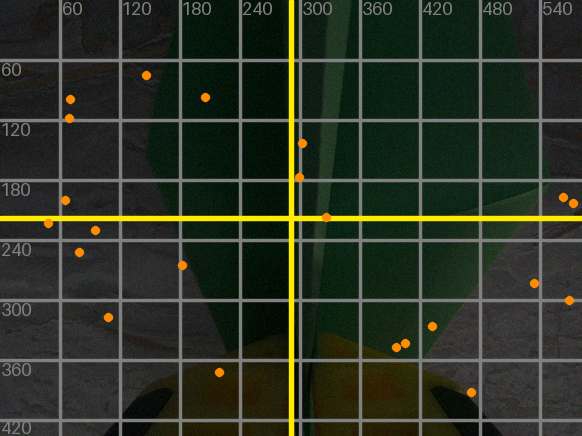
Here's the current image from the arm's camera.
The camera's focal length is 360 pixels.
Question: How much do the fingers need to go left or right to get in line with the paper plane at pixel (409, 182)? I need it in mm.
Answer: right: 23 mm

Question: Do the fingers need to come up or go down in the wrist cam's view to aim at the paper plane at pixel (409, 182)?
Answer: up

